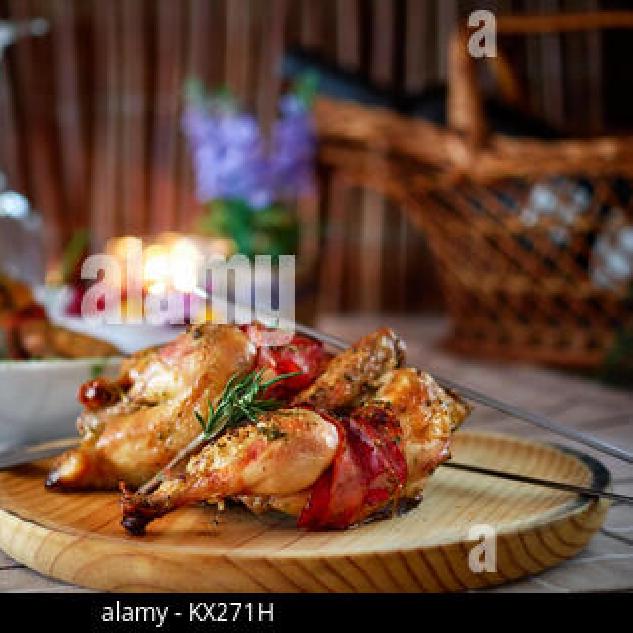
Operator: Estimate how far from the lens the rosemary sprig @ (226, 414) is.
Robot: approximately 71.0 cm
Operator: Report the depth value at the wooden cutting board @ (295, 552).
Robot: approximately 65.2 cm
